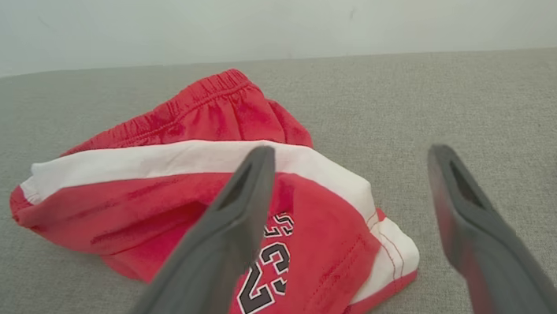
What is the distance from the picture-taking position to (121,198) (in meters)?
0.244

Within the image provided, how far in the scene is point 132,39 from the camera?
731mm

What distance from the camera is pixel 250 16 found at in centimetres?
63.3

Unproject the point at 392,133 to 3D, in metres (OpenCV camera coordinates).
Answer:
(0.095, -0.019, 0.314)

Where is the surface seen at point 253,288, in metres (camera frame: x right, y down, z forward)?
(-0.012, 0.069, 0.221)

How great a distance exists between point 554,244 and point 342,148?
0.165m

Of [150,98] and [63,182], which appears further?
[150,98]

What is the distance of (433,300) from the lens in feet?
0.688

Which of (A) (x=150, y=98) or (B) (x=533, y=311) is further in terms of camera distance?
(A) (x=150, y=98)

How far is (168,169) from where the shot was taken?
0.246 m

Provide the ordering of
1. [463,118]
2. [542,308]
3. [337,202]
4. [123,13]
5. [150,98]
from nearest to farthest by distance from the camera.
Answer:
[542,308], [337,202], [463,118], [150,98], [123,13]

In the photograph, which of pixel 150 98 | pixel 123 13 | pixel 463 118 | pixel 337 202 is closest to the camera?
pixel 337 202

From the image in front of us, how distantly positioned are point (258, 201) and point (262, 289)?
0.138 m

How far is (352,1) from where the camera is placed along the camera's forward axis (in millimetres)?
566

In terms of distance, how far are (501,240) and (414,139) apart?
24.4cm

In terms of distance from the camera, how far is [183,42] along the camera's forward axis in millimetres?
704

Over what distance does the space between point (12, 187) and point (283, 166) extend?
26.1cm

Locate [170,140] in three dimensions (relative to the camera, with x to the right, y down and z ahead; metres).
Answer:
(-0.070, -0.012, 0.278)

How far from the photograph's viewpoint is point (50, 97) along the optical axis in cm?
52.6

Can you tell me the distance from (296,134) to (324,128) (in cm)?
6.7

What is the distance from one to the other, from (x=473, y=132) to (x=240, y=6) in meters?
0.459

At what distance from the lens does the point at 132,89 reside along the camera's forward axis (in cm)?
48.3

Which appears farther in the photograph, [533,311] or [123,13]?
[123,13]
